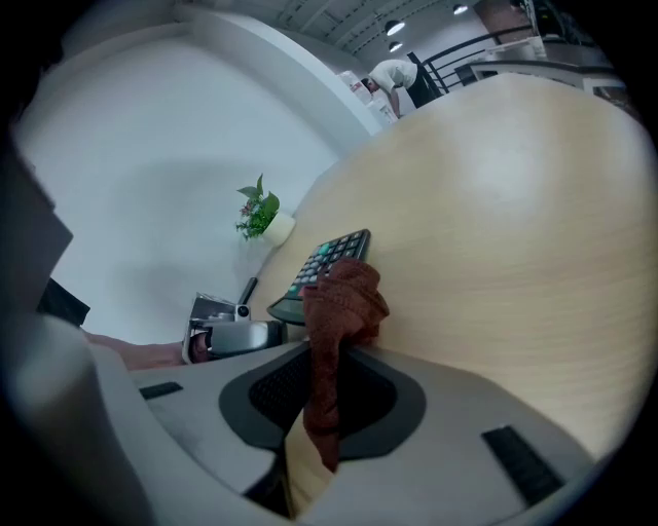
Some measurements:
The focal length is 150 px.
| closest to lens, point (187, 258) or point (425, 304) | point (425, 304) |
| the cloth at (344, 299) range from camera | 3.9 inches |
| which farther point (453, 196) or point (270, 238) | point (270, 238) |
| point (391, 199) camera range | 8.8 inches |
| which nearer point (442, 223) or point (334, 235) | point (442, 223) |
